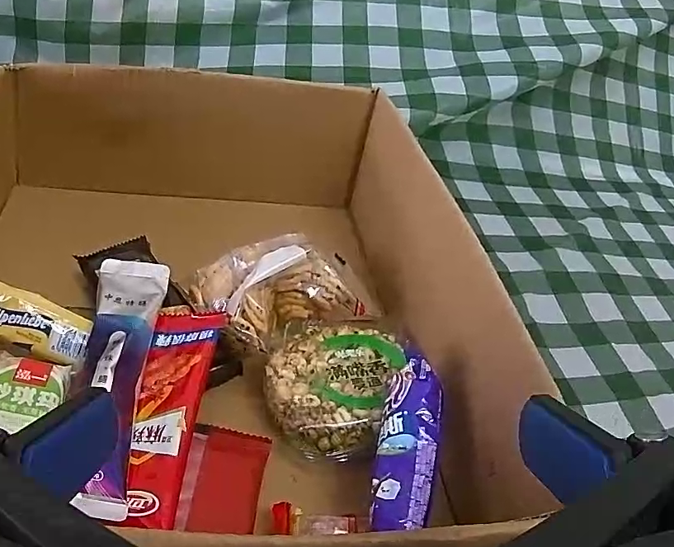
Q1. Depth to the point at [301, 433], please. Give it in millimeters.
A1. 285 mm

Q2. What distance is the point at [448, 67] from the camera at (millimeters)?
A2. 620 mm

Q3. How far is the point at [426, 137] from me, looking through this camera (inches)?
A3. 24.8 in

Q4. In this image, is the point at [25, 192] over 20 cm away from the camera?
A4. yes

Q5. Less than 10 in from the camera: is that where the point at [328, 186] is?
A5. no

